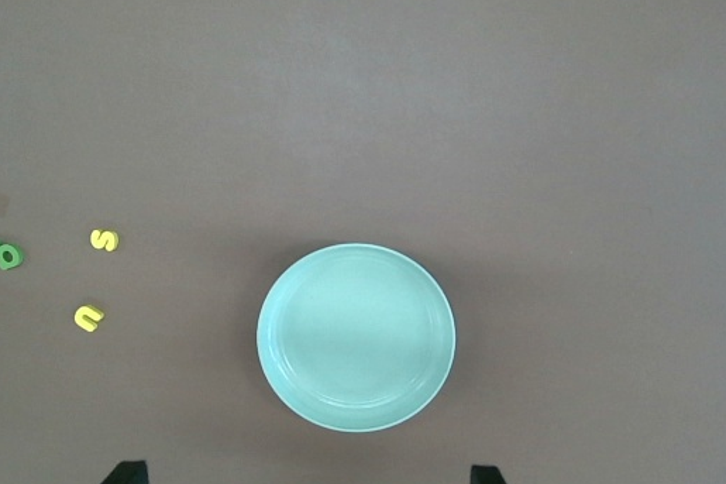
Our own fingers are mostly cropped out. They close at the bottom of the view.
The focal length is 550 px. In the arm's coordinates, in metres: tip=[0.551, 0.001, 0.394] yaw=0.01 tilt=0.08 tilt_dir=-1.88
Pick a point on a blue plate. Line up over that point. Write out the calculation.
Blue plate: pixel (357, 333)
Where the gripper would land: (345, 264)
Gap right in the image ≈ 0.011 m
Gap up in the image ≈ -0.072 m
Image right, in the arm's axes = (cos(yaw), sin(yaw)) = (cos(0.01), sin(0.01)) = (1.000, 0.010)
Image up, in the arm's axes = (-sin(yaw), cos(yaw)) = (-0.010, 1.000)
Move = gap right · image right + gap up · image up = 0.011 · (1.000, 0.010) + (-0.072) · (-0.010, 1.000) = (0.012, -0.072) m
Target = tip + move = (0.551, 0.001) + (0.012, -0.072) = (0.563, -0.071) m
Length of the move = √(0.012² + (-0.072)²) = 0.073 m
Lined up before the move (within 0.02 m)? 0.073 ≥ 0.02, so no
